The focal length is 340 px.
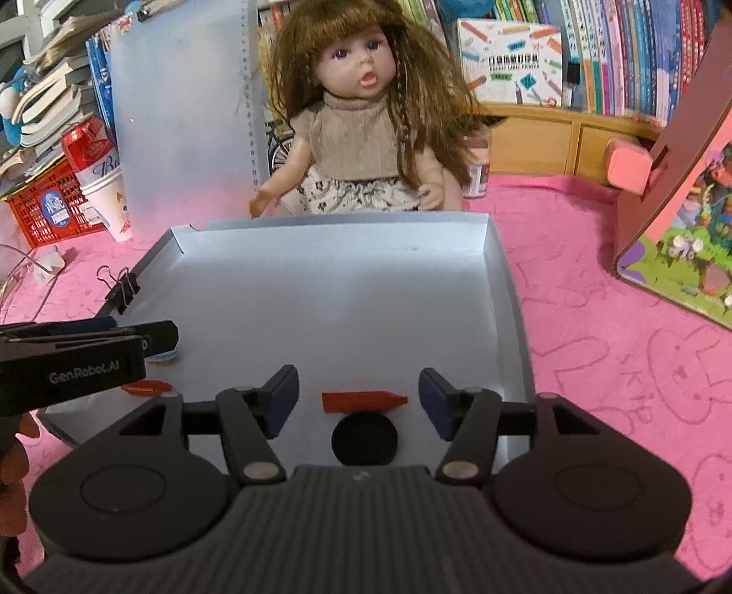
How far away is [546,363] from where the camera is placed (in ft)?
0.605

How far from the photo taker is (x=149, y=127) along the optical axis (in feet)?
1.029

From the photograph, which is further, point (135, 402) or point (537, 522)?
point (135, 402)

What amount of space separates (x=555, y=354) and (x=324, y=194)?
0.848 ft

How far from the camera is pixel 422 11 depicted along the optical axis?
28.1 cm

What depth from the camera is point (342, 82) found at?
0.236 m

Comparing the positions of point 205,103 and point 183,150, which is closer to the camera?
point 205,103

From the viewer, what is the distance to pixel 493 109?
1.007 feet

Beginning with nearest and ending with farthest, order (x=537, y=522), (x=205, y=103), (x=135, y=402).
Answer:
1. (x=537, y=522)
2. (x=135, y=402)
3. (x=205, y=103)

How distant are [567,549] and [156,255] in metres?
0.344

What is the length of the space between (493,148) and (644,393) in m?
0.291

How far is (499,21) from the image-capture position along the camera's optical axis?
248mm

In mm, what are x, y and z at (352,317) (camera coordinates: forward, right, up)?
(227, -7, -17)

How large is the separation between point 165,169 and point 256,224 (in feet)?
0.558

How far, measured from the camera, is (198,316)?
0.803 ft

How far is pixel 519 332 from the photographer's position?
0.165 m

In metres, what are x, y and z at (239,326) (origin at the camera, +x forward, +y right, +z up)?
(0.232, -0.088, -0.025)

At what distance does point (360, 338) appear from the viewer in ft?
0.702

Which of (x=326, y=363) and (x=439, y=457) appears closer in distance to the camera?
(x=439, y=457)

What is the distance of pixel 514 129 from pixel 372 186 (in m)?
0.175

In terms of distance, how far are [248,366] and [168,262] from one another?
16.5 centimetres

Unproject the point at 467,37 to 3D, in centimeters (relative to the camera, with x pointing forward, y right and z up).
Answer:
(26.5, 10.7, 26.1)

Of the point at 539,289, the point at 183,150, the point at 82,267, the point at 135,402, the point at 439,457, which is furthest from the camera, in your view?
the point at 82,267
